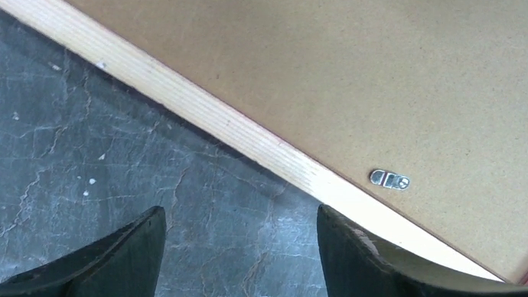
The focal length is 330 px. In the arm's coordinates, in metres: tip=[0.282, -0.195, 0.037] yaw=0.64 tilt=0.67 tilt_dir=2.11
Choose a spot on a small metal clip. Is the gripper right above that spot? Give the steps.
Small metal clip: at (386, 178)
Spot straight below the gripper: (235, 195)
Gap right in the picture: about 0.077 m
Gap up in the picture: about 0.010 m
Picture right, in the arm's axes = (cos(yaw), sin(yaw)) = (cos(0.64), sin(0.64)) = (0.802, 0.597)
Picture up, in the arm's axes = (-sin(yaw), cos(yaw)) = (-0.597, 0.802)
Move = gap right * picture right + gap up * picture up = 0.077 * (0.802, 0.597) + 0.010 * (-0.597, 0.802) = (0.056, 0.054) m
New position = tip + move = (0.282, -0.195) + (0.056, 0.054) = (0.338, -0.141) m
Length of the move = sqrt(0.056^2 + 0.054^2) = 0.078 m
Lined up (within 0.02 m)? 0.078 >= 0.02, so no
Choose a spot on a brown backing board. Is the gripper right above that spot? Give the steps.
Brown backing board: at (399, 79)
Spot straight below the gripper: (235, 195)
Gap right in the picture: about 0.080 m
Gap up in the picture: about 0.060 m
Picture right, in the arm's axes = (cos(yaw), sin(yaw)) = (cos(0.64), sin(0.64)) = (0.802, 0.597)
Picture up, in the arm's axes = (-sin(yaw), cos(yaw)) = (-0.597, 0.802)
Move = gap right * picture right + gap up * picture up = 0.080 * (0.802, 0.597) + 0.060 * (-0.597, 0.802) = (0.028, 0.096) m
New position = tip + move = (0.282, -0.195) + (0.028, 0.096) = (0.310, -0.099) m
Length of the move = sqrt(0.028^2 + 0.096^2) = 0.100 m
Lined up (within 0.02 m)? 0.100 >= 0.02, so no
